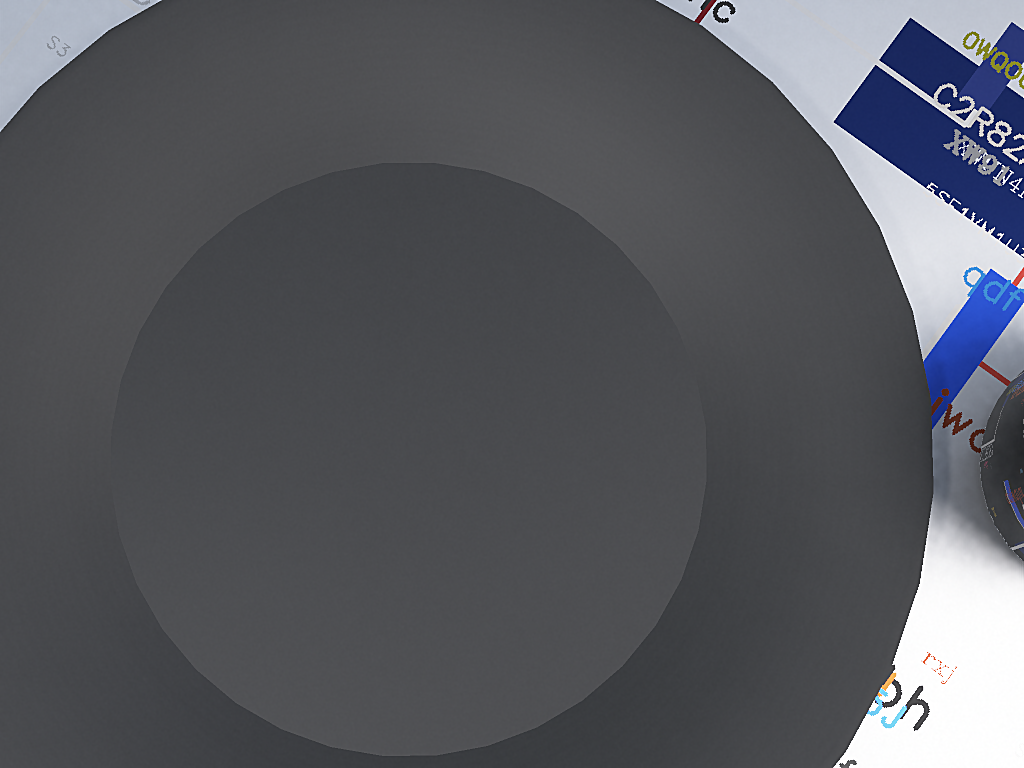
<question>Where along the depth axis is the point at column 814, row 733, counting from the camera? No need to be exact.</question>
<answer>Approximately 67 cm</answer>
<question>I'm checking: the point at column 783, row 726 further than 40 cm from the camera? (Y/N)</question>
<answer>Y</answer>
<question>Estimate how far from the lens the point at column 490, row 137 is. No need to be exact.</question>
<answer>Approximately 70 cm</answer>
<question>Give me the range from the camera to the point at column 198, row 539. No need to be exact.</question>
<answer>Approximately 69 cm</answer>
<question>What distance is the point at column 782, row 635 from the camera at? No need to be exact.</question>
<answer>Approximately 67 cm</answer>
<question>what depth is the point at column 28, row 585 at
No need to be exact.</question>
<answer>Approximately 68 cm</answer>
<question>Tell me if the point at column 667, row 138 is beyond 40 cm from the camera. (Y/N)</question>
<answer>Y</answer>
